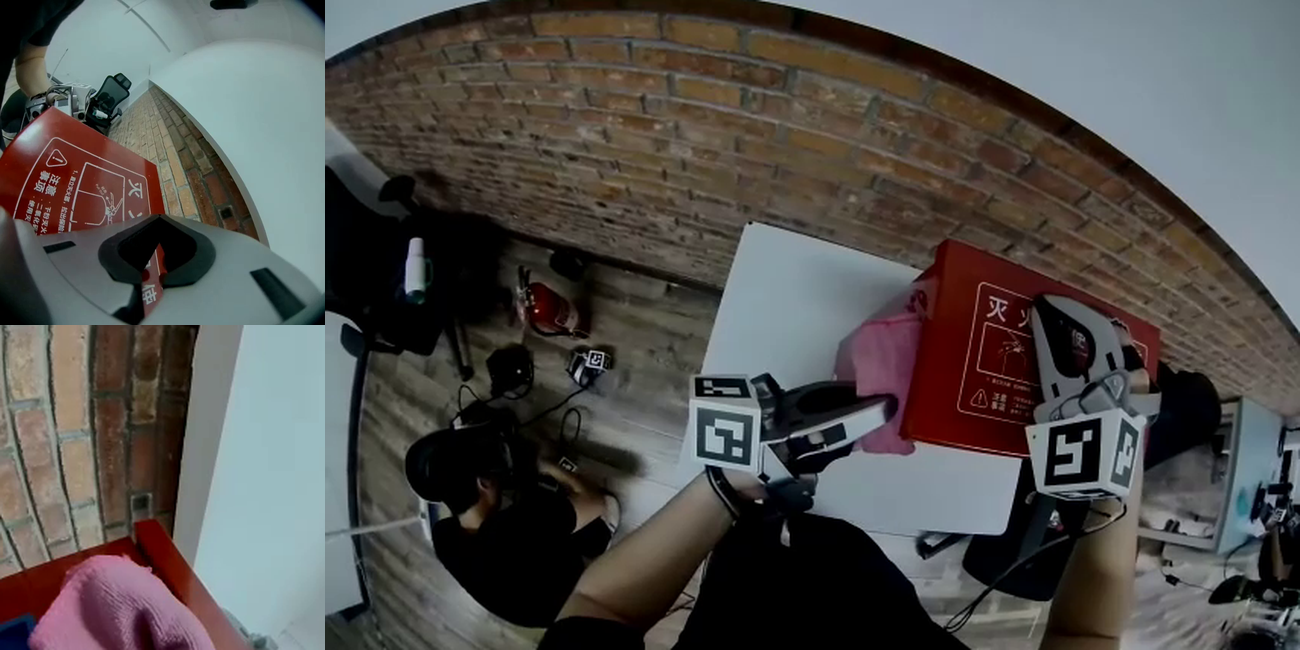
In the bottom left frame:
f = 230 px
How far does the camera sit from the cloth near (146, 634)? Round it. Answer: 9 cm.
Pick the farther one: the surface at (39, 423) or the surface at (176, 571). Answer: The surface at (39, 423).
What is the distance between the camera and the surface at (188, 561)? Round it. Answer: 45 cm.
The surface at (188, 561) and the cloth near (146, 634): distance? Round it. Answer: 38 cm.
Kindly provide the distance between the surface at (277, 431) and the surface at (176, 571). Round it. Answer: 32 cm.
